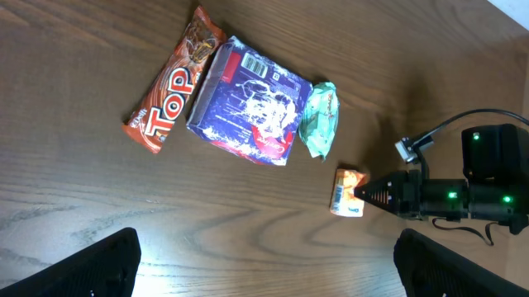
Input: what move, relative to the hand itself, reaches the barcode located at column 252, row 64
A: 1.7 cm left, 2.2 cm up and 25.8 cm forward
B: 1.7 cm left, 2.2 cm down and 25.8 cm forward
Output: A
Input: Tell me the sideways distance I'd have to cover to line up with the green packet located at column 318, row 124.
A: 7.3 cm right
B: 7.3 cm left
Output: A
Input: So is the purple foil packet located at column 249, row 107 left of the fingers, or right of them?
A: right
B: left
Output: B
Input: Is the orange snack pack located at column 147, row 127 within a radius of 60 cm around the gripper fingertips?
A: Yes
B: No
Output: A
Input: Need depth of the purple foil packet located at column 249, row 107 from the camera.
A: 58.1 cm
B: 31.8 cm
Output: B
